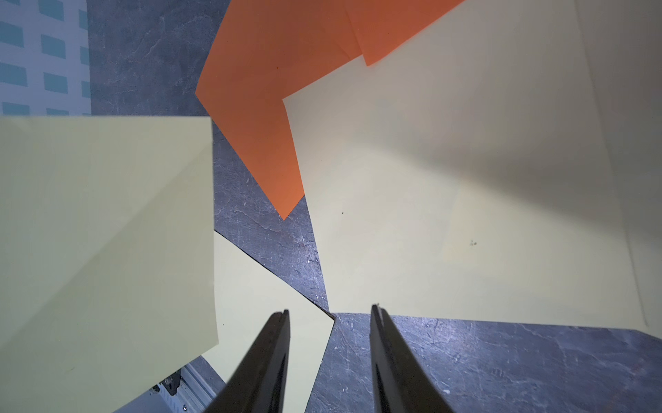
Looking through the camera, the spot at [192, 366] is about 35.7 centimetres away.
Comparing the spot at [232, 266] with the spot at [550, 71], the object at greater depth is the spot at [232, 266].
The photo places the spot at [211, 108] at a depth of 27.2 centimetres.
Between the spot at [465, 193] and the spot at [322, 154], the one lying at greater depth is the spot at [322, 154].
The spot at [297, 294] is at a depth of 23.5 centimetres.
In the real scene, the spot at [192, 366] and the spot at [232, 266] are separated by 20.1 centimetres, point to point.
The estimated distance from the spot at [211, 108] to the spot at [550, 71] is 29.7 centimetres.
